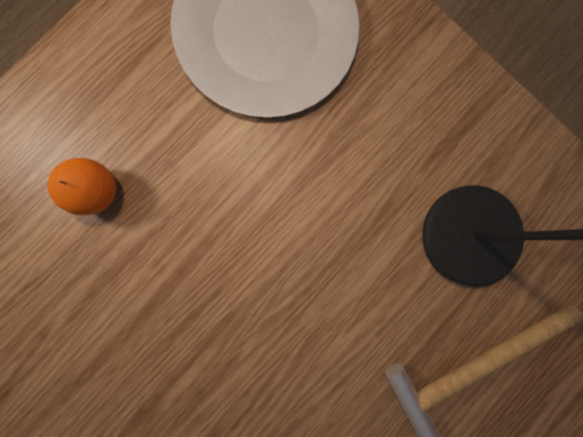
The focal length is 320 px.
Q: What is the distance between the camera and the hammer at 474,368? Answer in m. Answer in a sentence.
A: The hammer at 474,368 sits about 0.425 metres away.
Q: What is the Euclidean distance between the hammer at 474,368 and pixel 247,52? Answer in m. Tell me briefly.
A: Somewhere around 0.537 metres.
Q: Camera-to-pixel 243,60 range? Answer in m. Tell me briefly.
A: About 0.447 metres.
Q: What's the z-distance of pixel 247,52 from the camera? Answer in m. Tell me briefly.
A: Roughly 0.448 metres.
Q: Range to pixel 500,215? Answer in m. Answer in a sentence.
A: I'd say 0.439 metres.
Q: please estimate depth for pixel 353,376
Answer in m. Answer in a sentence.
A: Pixel 353,376 sits about 0.441 metres away.
